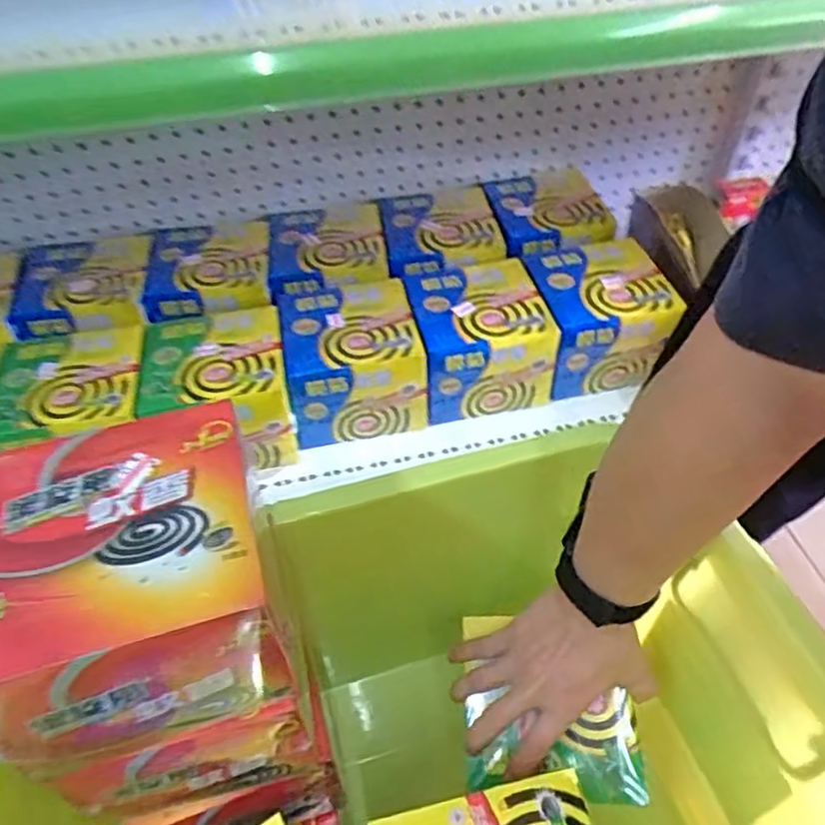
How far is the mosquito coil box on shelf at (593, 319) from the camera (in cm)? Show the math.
Edge pixels: (557, 326), (682, 300)
Physical size: about 14.3 cm
Apparent size = sqrt((682 - 557)^2 + (326 - 300)^2) = 128 px
Focal length: about 670 px
Distance from the camera = focal length * physical size / apparent size = 670 * 14.3 / 128 = 74.9 cm
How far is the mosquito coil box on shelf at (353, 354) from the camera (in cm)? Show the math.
Edge pixels: (344, 286), (369, 438)
Physical size: about 16.3 cm
Apparent size = sqrt((369 - 344)^2 + (438 - 286)^2) = 154 px
Distance from the camera = focal length * physical size / apparent size = 670 * 16.3 / 154 = 70.9 cm
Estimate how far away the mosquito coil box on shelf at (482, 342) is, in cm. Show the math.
Edge pixels: (475, 266), (501, 412)
Physical size: about 16.2 cm
Apparent size = sqrt((501 - 475)^2 + (412 - 266)^2) = 148 px
Distance from the camera = focal length * physical size / apparent size = 670 * 16.2 / 148 = 73.3 cm
